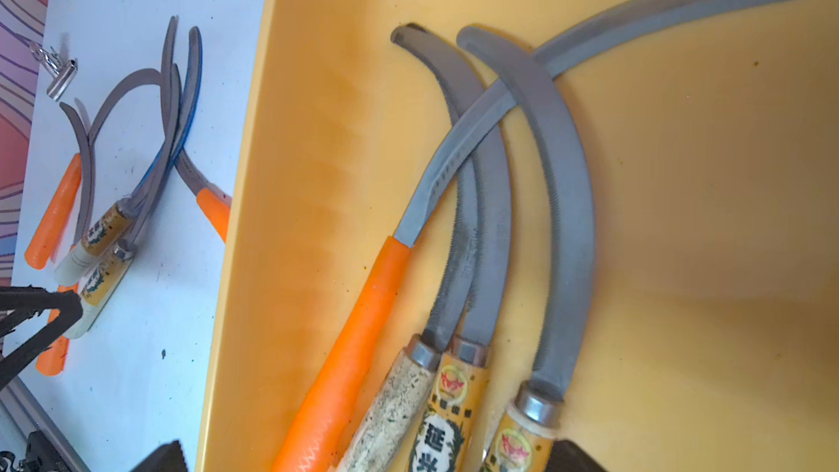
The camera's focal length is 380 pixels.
Suppose you stand behind the camera facing the same way. Which shoulder, left or right, is the tray @ 728,272 farther from? Answer: left
With columns numbered from the right edge, is the column shift that would bring the tray @ 728,272 to the centre positive or negative? Answer: positive
